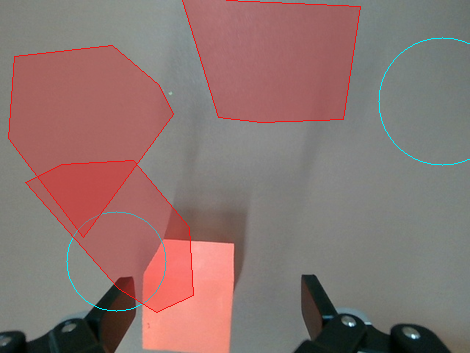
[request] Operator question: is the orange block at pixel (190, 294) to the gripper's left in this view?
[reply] Yes.
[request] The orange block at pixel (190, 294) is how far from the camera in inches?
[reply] 7.3 in.
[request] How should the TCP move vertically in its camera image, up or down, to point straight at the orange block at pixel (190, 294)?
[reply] Down.
